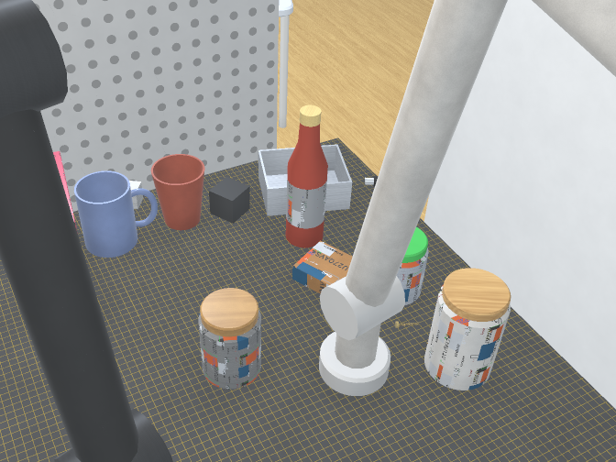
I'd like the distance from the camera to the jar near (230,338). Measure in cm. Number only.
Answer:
87.2
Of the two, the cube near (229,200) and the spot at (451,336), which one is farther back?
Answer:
cube near (229,200)
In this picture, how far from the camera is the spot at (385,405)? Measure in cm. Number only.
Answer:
92.8
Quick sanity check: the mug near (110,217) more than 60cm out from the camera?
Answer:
yes
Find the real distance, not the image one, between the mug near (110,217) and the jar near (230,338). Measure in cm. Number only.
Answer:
31.4
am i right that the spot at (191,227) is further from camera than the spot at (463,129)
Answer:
no
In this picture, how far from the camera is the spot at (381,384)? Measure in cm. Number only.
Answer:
94.2
